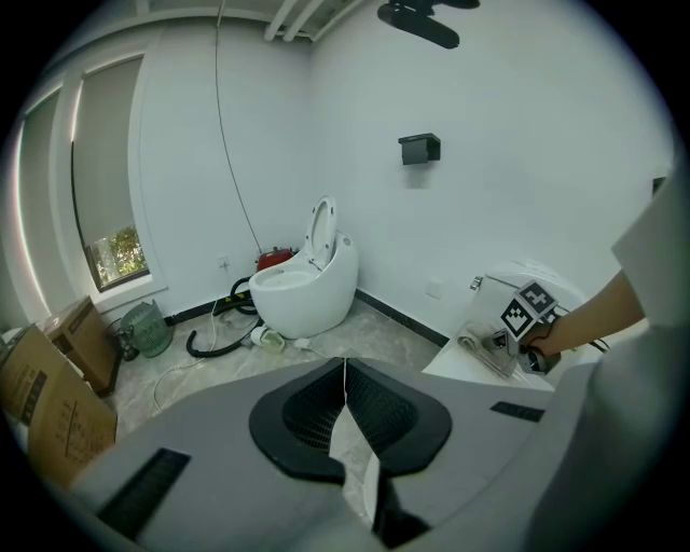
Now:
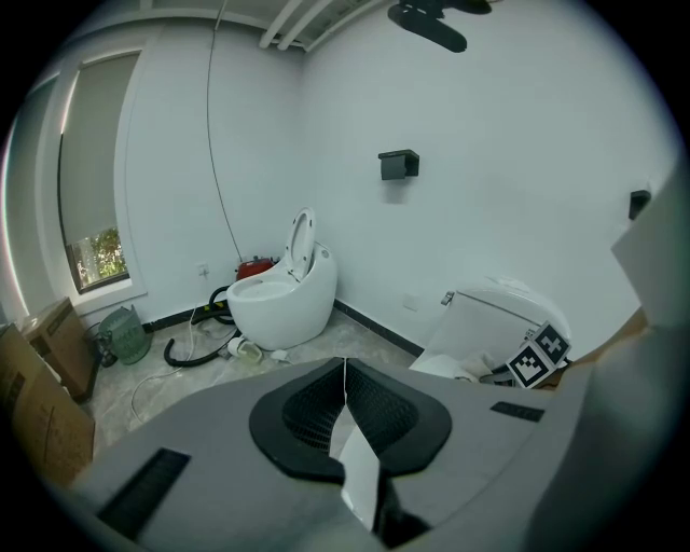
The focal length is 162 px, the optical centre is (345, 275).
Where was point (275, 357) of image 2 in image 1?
[298, 345]
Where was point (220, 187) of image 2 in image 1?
[237, 180]
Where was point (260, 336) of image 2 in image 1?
[282, 325]
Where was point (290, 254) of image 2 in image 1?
[311, 244]
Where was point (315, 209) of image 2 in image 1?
[335, 197]
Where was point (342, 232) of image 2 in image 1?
[362, 220]
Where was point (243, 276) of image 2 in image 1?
[263, 267]
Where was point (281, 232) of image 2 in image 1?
[300, 222]
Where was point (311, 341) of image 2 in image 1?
[332, 329]
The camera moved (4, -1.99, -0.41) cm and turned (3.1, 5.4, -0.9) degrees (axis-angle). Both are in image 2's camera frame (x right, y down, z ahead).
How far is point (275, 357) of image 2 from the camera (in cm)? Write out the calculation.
In image 1: (298, 345)
Lens distortion: too large to triangulate
Depth by eye ≈ 84.5 cm
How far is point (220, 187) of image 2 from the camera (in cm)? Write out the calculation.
In image 1: (237, 180)
Lens distortion: too large to triangulate
Depth by eye ≈ 103.9 cm
